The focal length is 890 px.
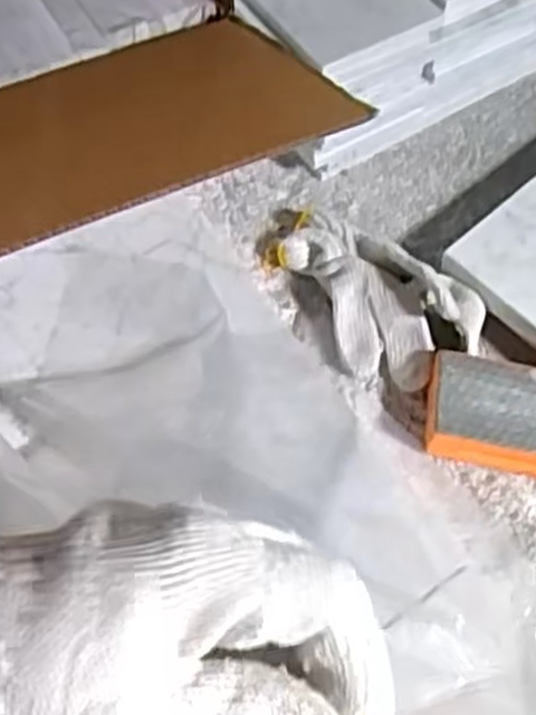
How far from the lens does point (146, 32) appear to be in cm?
55.4

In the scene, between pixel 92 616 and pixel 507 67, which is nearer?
pixel 92 616

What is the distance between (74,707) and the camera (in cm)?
22.0

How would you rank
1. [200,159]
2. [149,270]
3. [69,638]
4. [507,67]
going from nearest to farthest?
[69,638] → [200,159] → [149,270] → [507,67]

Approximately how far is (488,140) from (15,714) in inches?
22.64

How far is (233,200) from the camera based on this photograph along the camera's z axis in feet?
2.081

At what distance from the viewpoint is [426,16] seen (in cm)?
56.7

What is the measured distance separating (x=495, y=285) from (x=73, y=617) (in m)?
0.409

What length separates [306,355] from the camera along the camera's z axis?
1.882ft

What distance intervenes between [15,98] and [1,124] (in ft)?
0.103

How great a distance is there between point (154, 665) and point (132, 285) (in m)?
0.386

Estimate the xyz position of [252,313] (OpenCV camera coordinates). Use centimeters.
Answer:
(-0.9, -3.0, 57.8)

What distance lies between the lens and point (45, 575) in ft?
0.768

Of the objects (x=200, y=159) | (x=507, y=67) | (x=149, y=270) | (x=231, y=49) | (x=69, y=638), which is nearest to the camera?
(x=69, y=638)

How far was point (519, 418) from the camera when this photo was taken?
1.724 ft

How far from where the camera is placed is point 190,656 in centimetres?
23.7

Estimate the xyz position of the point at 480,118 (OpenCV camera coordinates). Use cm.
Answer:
(17.1, -19.2, 69.2)

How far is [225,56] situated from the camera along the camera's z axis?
1.698 ft

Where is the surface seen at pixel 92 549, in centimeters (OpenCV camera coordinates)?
(-4.5, 4.8, 23.6)

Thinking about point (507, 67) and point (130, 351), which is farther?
point (507, 67)

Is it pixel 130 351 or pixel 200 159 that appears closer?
pixel 200 159

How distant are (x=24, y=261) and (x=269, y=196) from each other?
0.177 meters

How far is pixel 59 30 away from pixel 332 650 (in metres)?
0.435
